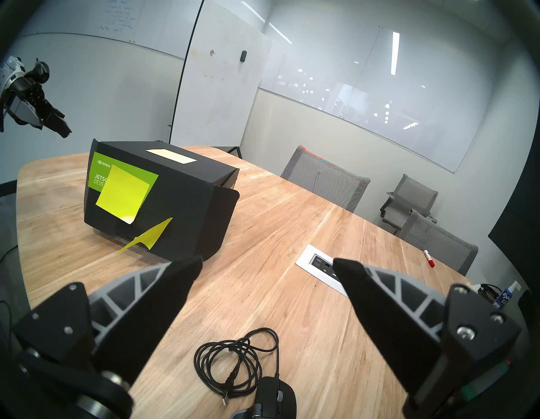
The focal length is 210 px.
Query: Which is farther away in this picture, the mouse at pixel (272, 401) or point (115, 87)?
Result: Farther: point (115, 87)
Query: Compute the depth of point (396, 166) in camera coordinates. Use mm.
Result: 2277 millimetres or so.
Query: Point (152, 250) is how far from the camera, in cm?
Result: Looks like 35.1 centimetres.
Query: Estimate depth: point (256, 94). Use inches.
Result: 113.0 inches, roughly.
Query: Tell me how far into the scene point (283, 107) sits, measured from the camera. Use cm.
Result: Roughly 273.8 centimetres.
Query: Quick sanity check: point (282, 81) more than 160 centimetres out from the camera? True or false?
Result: true
